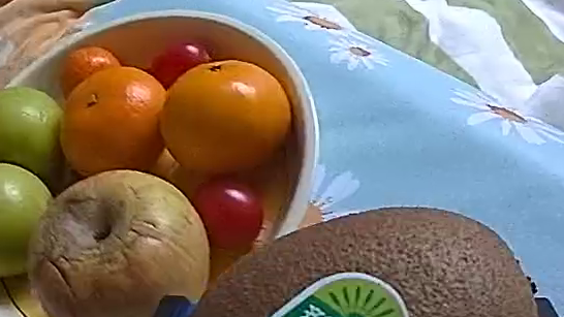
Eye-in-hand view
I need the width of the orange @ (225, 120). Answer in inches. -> 2.3 inches.
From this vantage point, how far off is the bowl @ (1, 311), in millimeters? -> 261 millimeters.
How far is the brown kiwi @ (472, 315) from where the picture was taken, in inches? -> 3.7 inches.
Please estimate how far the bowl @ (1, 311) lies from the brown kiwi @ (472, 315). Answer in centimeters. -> 25.3 centimeters.
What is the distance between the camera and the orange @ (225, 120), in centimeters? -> 26.7 centimeters.
